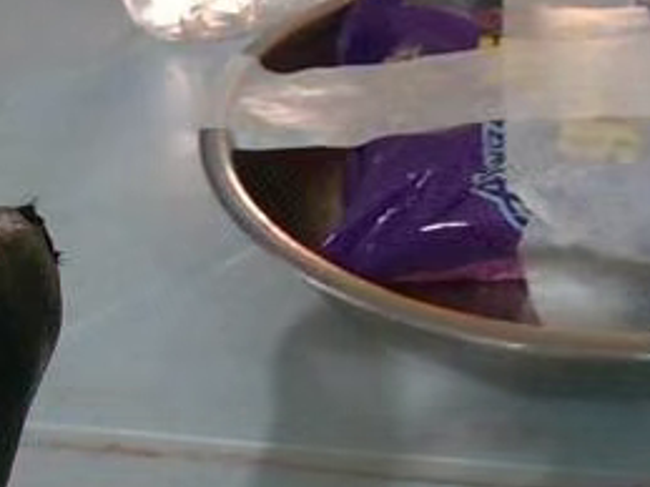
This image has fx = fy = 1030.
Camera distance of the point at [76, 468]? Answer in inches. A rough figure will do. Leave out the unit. 8
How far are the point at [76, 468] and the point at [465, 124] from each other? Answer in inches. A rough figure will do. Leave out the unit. 4
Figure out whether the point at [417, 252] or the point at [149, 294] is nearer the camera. point at [417, 252]
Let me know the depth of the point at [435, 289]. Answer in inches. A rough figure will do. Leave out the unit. 8
